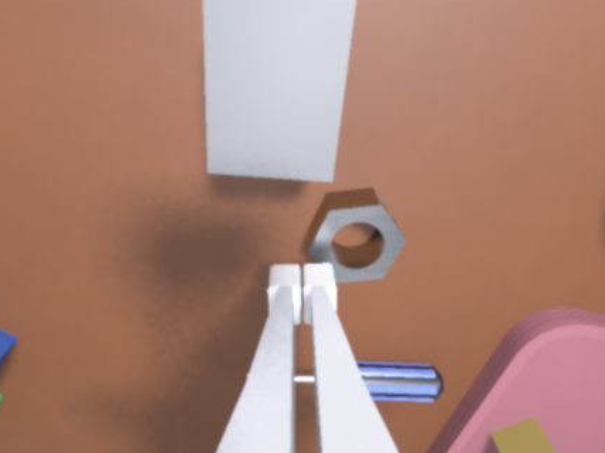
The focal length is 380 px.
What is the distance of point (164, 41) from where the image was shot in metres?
0.125

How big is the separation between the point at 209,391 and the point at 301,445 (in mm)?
68

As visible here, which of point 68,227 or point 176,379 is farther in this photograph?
point 176,379

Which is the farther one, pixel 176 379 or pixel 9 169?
pixel 176 379

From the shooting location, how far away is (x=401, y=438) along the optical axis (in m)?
0.226

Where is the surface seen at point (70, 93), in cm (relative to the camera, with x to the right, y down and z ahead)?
(-8.1, -4.7, 13.2)

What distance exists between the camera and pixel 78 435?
0.218 metres

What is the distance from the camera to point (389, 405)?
0.212 m

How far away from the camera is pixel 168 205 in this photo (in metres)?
0.153

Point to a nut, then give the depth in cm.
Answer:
[365,253], 15.6 cm

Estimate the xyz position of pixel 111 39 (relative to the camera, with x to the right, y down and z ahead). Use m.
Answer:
(-0.063, -0.062, 0.124)

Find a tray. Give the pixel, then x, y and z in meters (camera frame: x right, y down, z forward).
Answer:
[565,398], at (0.142, 0.092, 0.207)

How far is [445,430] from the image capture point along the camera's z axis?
0.718 feet

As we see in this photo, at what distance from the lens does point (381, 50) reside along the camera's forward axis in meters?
0.127

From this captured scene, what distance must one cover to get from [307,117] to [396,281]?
0.102 meters

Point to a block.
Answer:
(274,71)

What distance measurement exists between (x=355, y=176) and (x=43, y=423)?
0.218 meters

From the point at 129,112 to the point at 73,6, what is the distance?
3.5cm

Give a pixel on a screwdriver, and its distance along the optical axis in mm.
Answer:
(395, 381), 184 mm

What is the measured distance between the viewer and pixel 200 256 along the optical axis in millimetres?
164
